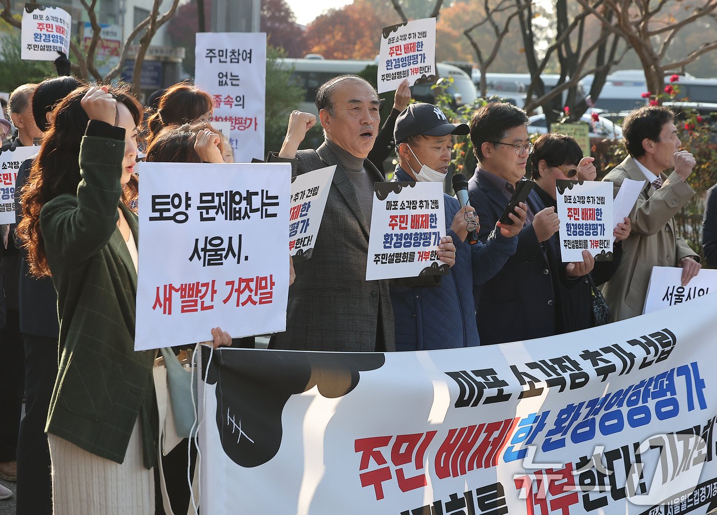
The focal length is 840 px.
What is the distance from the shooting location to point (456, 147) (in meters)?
9.38

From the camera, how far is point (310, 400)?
285 cm

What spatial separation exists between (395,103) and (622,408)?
6.79 feet

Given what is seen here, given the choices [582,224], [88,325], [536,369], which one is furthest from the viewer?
[582,224]

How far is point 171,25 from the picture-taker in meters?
39.9

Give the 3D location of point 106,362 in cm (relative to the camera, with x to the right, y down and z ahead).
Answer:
(-74, 31, 246)

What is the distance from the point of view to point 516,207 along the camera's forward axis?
11.9 feet

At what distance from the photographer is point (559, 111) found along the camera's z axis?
43.7 feet

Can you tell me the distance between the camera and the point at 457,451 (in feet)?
10.3

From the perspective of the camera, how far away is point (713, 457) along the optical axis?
12.8 ft

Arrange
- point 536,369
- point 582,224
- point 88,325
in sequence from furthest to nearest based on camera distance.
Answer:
point 582,224 → point 536,369 → point 88,325

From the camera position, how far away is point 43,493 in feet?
10.9

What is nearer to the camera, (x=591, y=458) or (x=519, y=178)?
(x=591, y=458)

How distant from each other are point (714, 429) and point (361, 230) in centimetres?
193

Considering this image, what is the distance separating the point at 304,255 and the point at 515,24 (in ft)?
195

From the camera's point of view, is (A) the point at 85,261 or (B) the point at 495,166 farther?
(B) the point at 495,166

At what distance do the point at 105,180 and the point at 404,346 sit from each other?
1.65 meters

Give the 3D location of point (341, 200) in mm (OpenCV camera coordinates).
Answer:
(-69, -237, 3504)

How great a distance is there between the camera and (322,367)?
288cm

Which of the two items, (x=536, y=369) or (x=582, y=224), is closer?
(x=536, y=369)

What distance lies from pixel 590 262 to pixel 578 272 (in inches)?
4.4

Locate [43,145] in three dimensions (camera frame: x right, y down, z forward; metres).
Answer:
(-0.98, -0.35, 2.62)

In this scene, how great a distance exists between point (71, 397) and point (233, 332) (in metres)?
0.50
